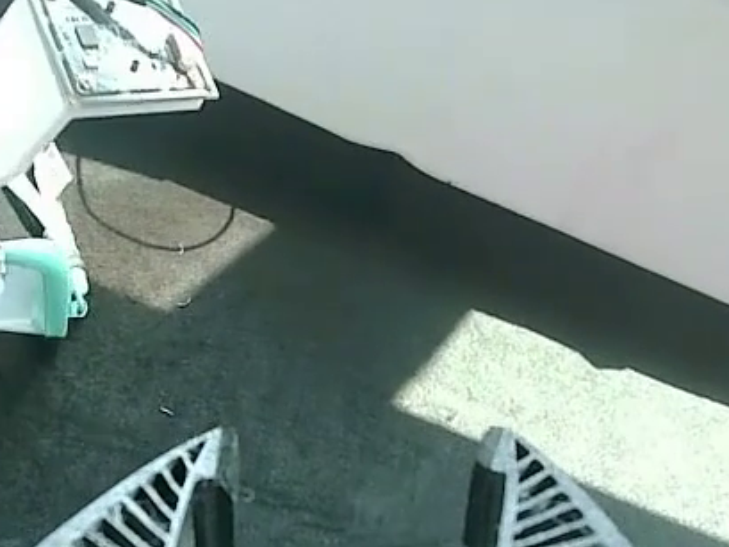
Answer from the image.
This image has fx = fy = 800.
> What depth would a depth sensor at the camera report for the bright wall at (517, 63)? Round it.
Approx. 0.54 meters
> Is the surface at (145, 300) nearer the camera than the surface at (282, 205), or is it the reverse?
The surface at (145, 300)
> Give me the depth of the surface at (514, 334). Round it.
Approx. 0.52 meters
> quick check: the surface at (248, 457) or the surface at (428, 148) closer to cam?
The surface at (248, 457)
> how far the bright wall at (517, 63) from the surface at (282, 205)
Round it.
Approx. 0.18 meters
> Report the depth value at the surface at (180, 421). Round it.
Approx. 0.39 meters
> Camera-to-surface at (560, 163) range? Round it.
Approx. 0.58 meters
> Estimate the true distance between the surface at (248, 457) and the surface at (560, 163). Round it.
Approx. 0.32 meters
